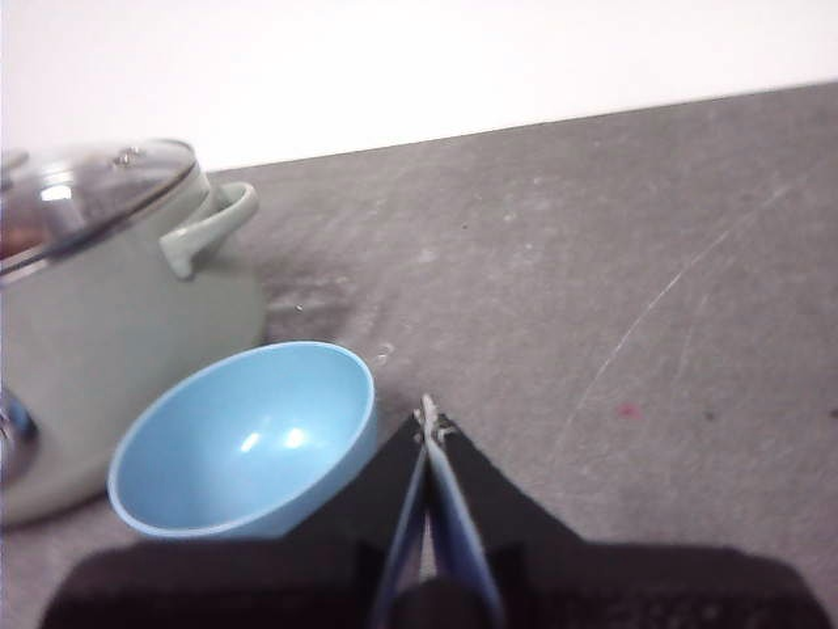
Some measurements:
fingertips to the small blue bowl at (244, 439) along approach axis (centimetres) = 15.6
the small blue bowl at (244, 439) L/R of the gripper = left
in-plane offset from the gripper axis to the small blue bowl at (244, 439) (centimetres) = left 9.9, down 10.6
